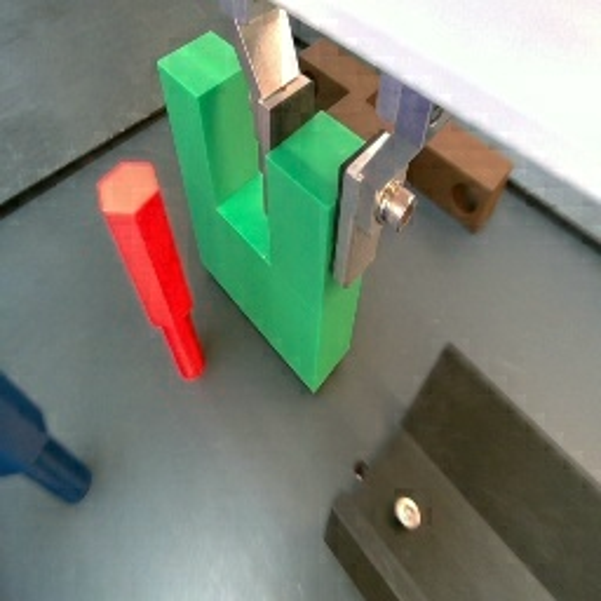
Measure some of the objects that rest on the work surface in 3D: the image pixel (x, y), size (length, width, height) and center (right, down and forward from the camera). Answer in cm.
1. red hexagonal peg: [130, 198], [2.1, 1.9, 10.0], [-6.2, 0.0, 16.9] cm

